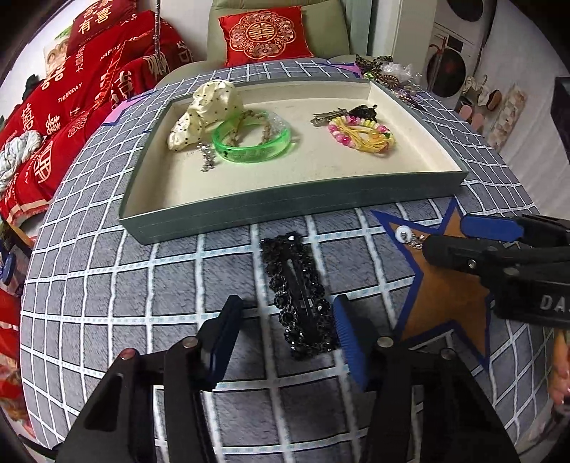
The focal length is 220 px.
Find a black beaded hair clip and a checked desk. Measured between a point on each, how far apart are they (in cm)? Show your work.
Black beaded hair clip: at (298, 296), depth ~ 12.6 cm
Checked desk: at (107, 285), depth ~ 12.9 cm
Difference in the image plane ~ 14.9 cm
Depth difference = 12.9 - 12.6 = 0.3 cm
Total distance = sqrt(difference in the image plane**2 + depth difference**2) = sqrt(14.9**2 + 0.3**2) = 14.9 cm
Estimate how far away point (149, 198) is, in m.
0.16
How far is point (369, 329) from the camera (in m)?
0.09
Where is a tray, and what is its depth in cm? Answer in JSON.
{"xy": [285, 210], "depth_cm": 14.7}
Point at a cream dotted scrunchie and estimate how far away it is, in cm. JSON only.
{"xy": [207, 110], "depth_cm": 16.6}
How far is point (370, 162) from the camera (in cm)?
18.6
